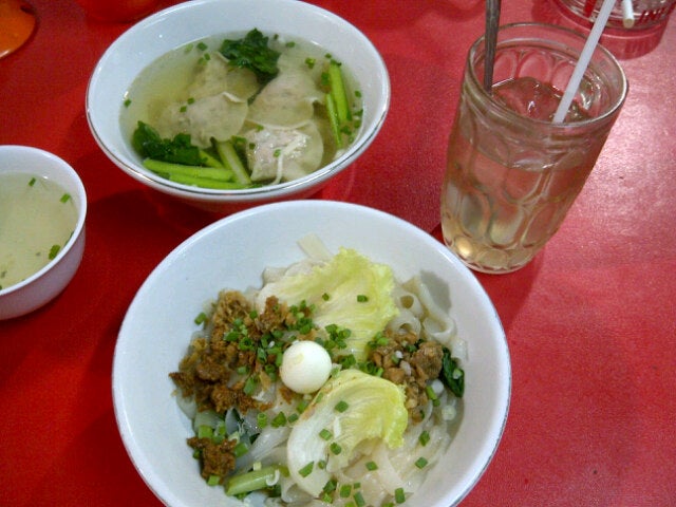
**Question:** Of the green stem vegetable located at (194,174) and the green leafy vegetable located at (342,297), which lies nearer to the camera?
**Answer:** the green leafy vegetable

**Question:** Of the glass of iced drink located at (524,144) and the wonton dumpling located at (204,118), which lies nearer to the camera?
**Answer:** the glass of iced drink

**Question:** Of the surface at (416,214) and the surface at (466,315), which lies nearer to the camera?
**Answer:** the surface at (466,315)

